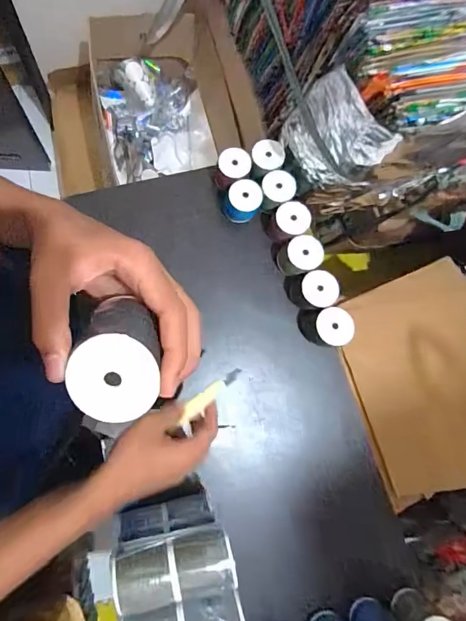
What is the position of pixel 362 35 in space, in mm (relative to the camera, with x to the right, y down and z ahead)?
(142, -308, 424)

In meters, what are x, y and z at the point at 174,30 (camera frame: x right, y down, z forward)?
(-0.149, -0.730, 0.905)

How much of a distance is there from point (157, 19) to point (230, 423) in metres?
0.927

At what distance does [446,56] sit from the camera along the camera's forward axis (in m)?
0.435

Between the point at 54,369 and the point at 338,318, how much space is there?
0.496 metres

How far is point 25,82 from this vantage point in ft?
4.172

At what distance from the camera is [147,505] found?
0.617m

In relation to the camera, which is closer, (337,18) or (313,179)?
(337,18)

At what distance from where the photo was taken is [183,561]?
1.604ft

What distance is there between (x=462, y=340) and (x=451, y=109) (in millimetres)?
590

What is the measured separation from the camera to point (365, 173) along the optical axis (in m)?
0.573

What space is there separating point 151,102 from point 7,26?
643mm

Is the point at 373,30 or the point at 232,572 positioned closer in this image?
the point at 373,30

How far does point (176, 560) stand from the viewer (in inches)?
19.22

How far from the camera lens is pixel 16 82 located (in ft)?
4.221

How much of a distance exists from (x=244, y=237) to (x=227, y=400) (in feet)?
0.917

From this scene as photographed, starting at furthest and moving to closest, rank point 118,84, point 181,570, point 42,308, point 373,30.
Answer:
point 118,84 → point 181,570 → point 373,30 → point 42,308

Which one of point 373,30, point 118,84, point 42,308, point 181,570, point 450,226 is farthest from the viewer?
point 118,84

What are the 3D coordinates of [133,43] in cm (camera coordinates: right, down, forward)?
(-26.4, -71.4, 91.8)

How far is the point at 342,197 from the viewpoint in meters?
0.688

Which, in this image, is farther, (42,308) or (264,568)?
(264,568)

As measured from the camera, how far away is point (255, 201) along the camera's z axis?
0.656 meters

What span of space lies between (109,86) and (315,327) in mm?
918
